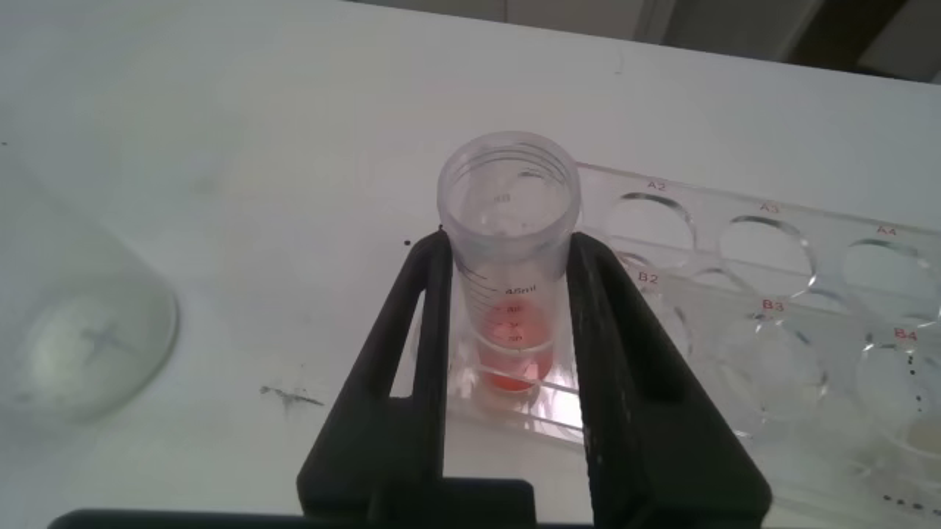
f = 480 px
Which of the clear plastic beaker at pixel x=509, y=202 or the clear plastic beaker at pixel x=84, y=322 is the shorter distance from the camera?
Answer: The clear plastic beaker at pixel x=509, y=202
